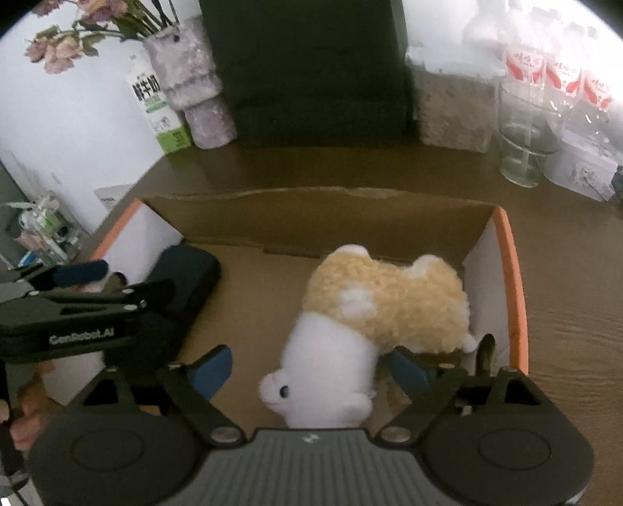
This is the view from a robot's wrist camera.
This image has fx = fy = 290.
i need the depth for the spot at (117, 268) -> The camera is 9.4 inches from the spot at (117, 268).
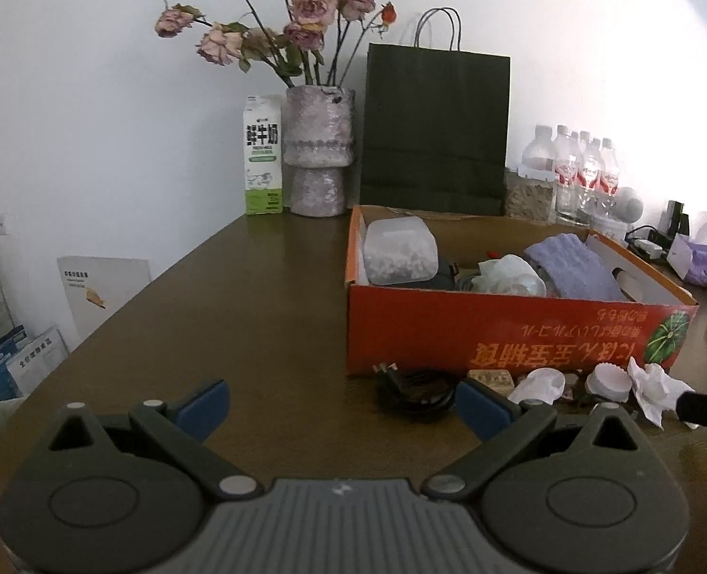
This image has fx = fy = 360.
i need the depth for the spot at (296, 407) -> The camera is 8.8 inches from the spot at (296, 407).
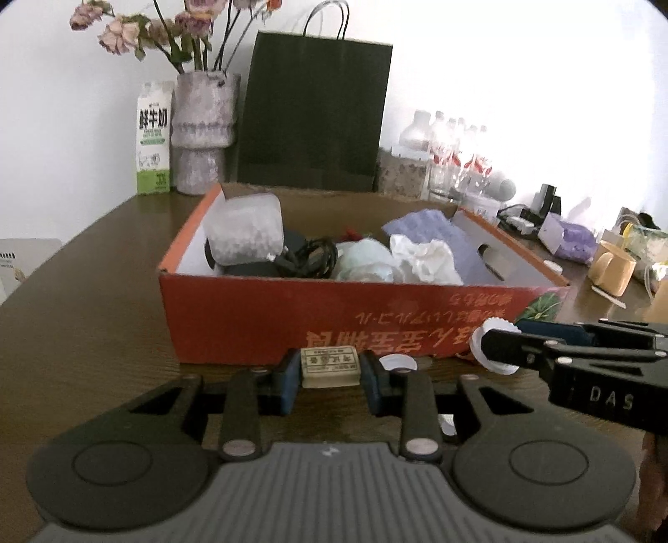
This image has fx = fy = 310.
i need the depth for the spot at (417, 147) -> The camera is 25.1 inches from the spot at (417, 147).
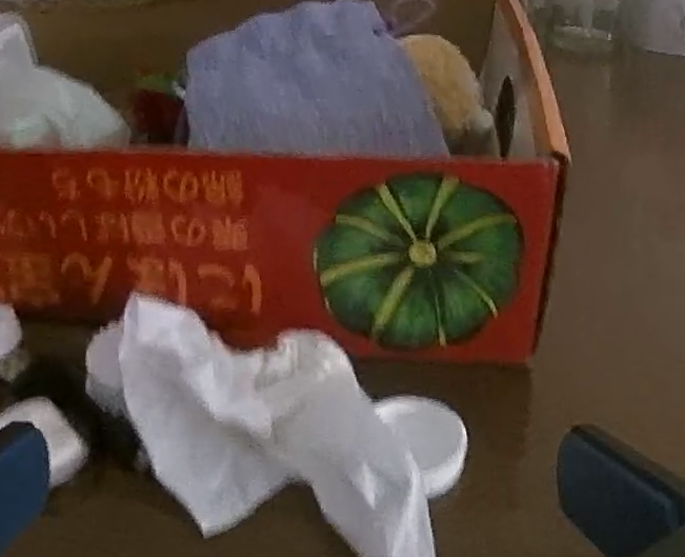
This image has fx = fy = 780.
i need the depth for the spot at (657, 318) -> The camera is 10.5 inches from the spot at (657, 318).
